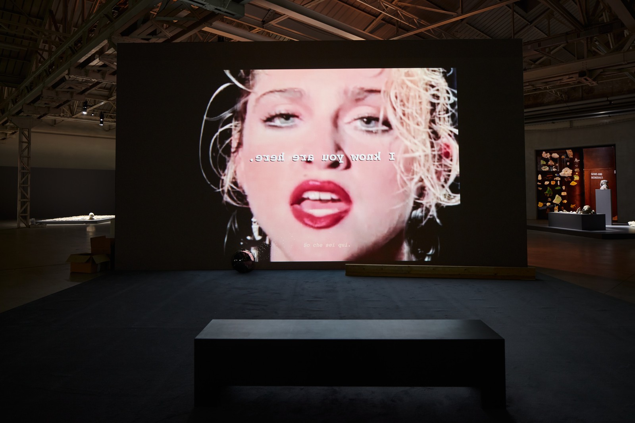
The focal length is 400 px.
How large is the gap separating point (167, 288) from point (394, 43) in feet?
17.7

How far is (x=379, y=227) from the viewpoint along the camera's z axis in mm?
6898

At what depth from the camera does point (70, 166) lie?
21.0 metres

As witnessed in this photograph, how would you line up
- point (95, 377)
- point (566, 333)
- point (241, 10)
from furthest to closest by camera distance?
point (241, 10) → point (566, 333) → point (95, 377)

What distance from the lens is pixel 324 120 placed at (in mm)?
6941

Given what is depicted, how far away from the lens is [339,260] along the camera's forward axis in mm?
6938

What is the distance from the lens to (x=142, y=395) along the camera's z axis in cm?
244

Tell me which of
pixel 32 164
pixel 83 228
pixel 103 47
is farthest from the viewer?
pixel 32 164

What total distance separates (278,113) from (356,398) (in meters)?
5.45

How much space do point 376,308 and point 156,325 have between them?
7.43 feet

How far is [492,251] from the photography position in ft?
22.4

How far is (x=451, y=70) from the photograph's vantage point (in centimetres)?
696

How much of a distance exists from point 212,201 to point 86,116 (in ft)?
55.2

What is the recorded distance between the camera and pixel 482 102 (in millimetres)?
6930

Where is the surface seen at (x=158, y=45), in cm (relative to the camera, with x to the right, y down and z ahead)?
(-280, -291, 708)

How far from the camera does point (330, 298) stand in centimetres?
495

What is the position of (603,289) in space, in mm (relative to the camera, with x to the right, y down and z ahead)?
(3749, 1021, 5285)

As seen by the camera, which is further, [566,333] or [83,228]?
[83,228]

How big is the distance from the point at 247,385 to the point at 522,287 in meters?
4.68

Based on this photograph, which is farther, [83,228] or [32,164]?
[32,164]

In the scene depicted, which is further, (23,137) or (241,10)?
(23,137)

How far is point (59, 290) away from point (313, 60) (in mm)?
5241

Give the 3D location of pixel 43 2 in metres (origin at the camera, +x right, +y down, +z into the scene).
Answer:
(-7.03, -5.38, 10.37)
